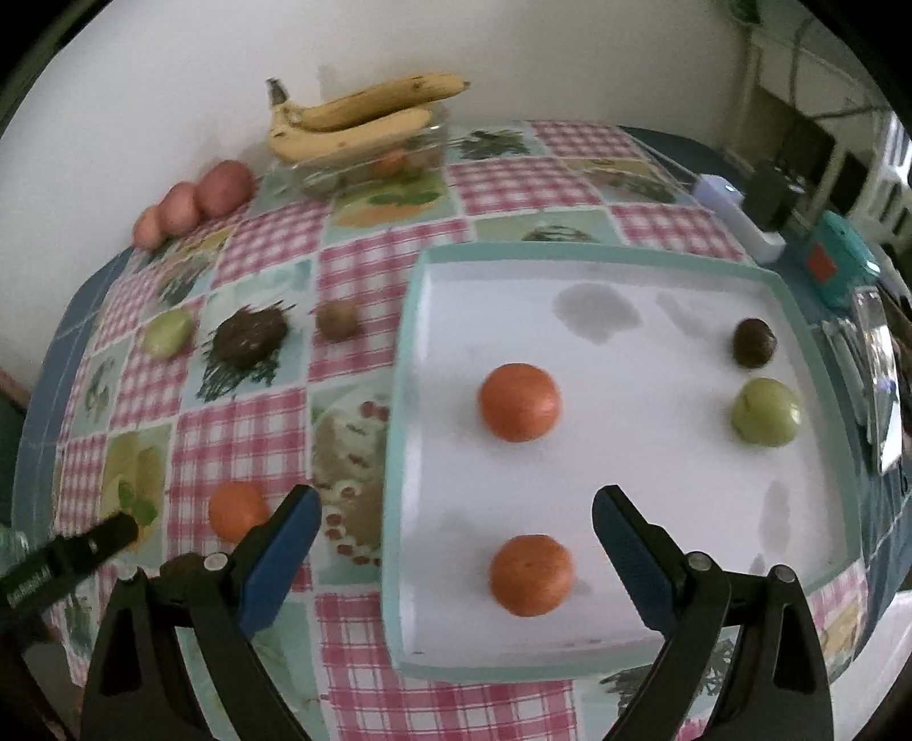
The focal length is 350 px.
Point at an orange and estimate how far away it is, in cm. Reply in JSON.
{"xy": [517, 399], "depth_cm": 15.5}
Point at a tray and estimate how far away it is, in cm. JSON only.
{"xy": [647, 394], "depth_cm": 18.3}
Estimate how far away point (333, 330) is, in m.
0.21
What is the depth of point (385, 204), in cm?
28.5
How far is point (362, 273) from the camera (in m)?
0.25
